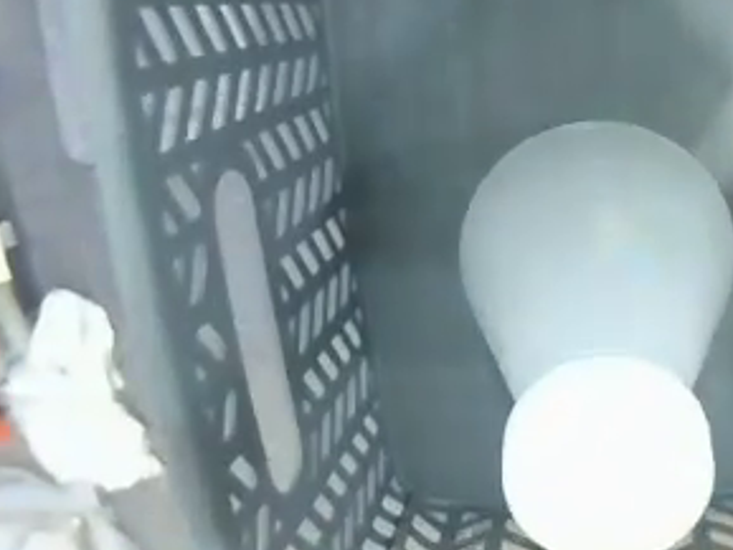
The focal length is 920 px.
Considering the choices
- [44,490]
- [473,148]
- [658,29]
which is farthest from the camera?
[44,490]

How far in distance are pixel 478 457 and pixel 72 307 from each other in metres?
1.159

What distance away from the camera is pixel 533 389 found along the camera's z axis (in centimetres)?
16.0

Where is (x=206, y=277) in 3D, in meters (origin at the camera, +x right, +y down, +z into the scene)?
(-0.036, 0.000, 0.206)

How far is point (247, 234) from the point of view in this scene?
22.6cm

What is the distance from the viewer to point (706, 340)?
0.667ft

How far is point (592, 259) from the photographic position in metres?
0.203

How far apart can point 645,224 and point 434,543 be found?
14.4 centimetres

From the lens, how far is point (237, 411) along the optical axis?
0.713ft

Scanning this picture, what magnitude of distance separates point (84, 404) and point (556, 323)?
131.8 cm

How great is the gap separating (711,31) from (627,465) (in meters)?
0.158

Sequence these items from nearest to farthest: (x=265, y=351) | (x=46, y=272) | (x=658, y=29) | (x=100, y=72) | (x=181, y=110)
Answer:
(x=100, y=72) < (x=181, y=110) < (x=265, y=351) < (x=658, y=29) < (x=46, y=272)

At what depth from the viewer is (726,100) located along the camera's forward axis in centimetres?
25.8

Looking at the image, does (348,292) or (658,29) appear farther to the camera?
(348,292)

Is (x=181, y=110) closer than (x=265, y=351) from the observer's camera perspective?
Yes

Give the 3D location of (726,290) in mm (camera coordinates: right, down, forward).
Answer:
(104, 4, 252)

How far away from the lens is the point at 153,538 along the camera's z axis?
1544mm

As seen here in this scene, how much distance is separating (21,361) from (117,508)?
32.9 centimetres

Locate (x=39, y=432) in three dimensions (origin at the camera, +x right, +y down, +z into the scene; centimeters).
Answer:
(-53.7, 24.6, 142.3)

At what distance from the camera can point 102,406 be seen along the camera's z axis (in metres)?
1.398

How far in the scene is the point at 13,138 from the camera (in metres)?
1.331

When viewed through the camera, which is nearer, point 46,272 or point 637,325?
point 637,325

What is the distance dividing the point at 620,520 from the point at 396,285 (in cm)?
15.8
